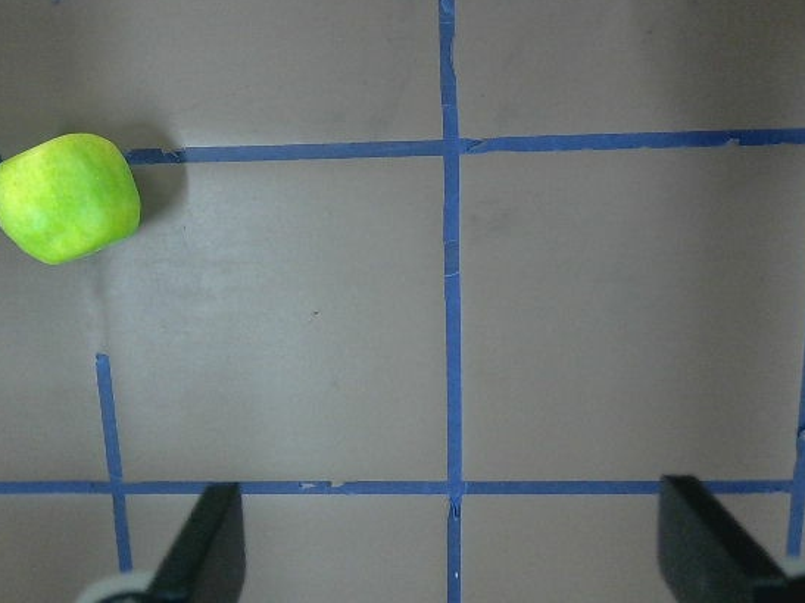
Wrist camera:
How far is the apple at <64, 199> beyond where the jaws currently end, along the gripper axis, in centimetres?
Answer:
The apple at <64, 199>: 23.7cm.
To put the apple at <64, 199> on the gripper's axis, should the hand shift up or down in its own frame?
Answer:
Move the gripper up.
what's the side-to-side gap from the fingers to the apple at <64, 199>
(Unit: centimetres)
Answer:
From here, 20.2cm to the left.
